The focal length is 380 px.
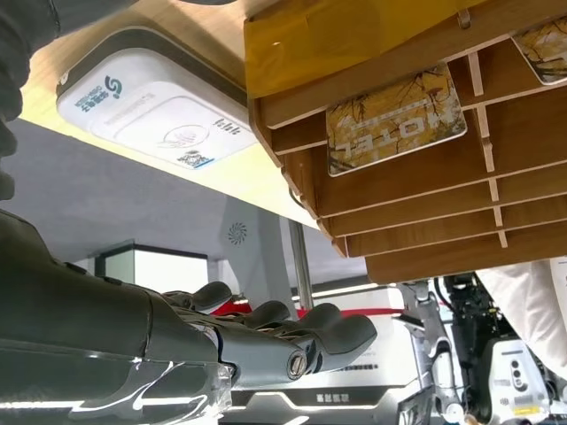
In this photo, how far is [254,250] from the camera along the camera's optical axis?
1496 mm

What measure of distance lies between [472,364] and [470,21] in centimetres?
202.3

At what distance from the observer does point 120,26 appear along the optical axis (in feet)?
0.64

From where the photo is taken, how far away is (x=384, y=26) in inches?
6.61

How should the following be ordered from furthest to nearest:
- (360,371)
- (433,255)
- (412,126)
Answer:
(360,371) → (433,255) → (412,126)

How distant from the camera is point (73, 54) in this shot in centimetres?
20.9

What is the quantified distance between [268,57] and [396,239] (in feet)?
0.49

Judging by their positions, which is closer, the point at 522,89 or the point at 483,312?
the point at 522,89

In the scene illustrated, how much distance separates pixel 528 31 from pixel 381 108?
58 mm

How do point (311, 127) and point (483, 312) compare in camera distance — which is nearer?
point (311, 127)

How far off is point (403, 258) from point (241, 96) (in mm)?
167

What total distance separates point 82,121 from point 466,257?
267mm

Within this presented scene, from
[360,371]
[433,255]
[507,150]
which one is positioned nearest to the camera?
[507,150]

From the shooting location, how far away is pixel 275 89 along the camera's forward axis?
0.611ft

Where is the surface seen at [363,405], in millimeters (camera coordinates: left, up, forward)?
(-1529, -3682, 7256)

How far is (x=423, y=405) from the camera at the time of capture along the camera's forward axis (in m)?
5.11

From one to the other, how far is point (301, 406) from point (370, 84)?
844.8 cm

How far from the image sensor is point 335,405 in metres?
7.42

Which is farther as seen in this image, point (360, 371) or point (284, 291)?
point (360, 371)

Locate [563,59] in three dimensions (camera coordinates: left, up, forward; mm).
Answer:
(-94, 51, 130)

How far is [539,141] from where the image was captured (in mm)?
199

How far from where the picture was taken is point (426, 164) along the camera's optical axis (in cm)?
21.7

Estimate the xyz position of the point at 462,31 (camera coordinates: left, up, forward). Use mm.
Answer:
(-71, 72, 154)
